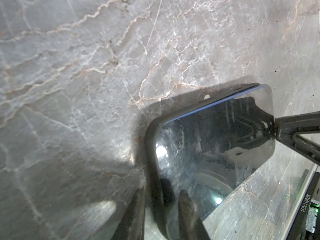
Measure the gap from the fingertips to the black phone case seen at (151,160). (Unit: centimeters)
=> 2.0
